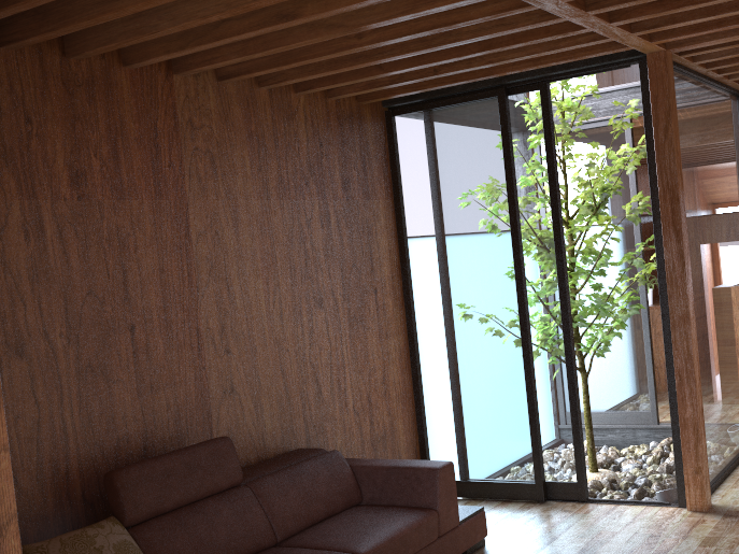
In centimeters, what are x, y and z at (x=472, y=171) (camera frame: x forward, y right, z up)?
(528, 57, 58)

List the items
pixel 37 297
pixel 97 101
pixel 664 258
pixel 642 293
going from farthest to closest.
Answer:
pixel 642 293, pixel 664 258, pixel 97 101, pixel 37 297

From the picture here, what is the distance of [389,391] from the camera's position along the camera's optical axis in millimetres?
5362

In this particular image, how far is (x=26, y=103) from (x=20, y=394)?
104 centimetres

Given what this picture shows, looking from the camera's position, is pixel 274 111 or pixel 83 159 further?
pixel 274 111

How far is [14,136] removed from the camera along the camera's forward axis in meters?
3.48

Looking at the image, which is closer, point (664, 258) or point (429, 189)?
point (664, 258)

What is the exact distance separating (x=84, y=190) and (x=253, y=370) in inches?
46.3

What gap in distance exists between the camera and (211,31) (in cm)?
366

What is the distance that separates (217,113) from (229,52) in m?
0.45

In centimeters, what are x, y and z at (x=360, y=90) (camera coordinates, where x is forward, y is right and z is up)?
(497, -4, 96)

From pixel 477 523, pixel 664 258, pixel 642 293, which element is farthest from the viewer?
pixel 642 293

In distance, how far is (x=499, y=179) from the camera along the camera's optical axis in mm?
5186

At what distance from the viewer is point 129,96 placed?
3943 mm

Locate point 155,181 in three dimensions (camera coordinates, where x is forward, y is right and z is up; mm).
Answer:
(4022, -884, 395)

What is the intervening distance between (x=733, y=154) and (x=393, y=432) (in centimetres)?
285

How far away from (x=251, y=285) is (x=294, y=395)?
0.60 meters

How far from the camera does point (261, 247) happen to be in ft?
14.9

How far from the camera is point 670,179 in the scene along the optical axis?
15.2 ft

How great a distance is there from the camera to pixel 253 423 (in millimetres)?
4397

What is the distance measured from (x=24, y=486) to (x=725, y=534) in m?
3.01

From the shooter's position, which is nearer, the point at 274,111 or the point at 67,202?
the point at 67,202

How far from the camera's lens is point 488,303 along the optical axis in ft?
17.3
